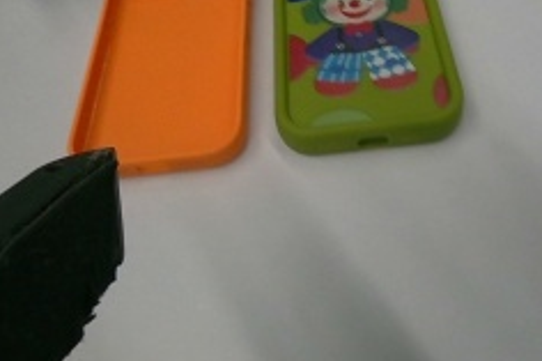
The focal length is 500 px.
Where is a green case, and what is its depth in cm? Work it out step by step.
Location: (370, 90)
Endpoints: (277, 35), (439, 17)
Span in the image = sqrt((439 - 277)^2 + (35 - 17)^2) = 163 px
Real span: about 7.2 cm
Depth = focal length * real span / span in the image = 500 * 7.2 / 163 = 22.1 cm
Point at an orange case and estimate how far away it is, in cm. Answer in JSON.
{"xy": [164, 93], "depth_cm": 23.0}
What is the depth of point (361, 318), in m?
0.165
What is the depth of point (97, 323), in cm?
17.6
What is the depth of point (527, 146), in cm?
19.2
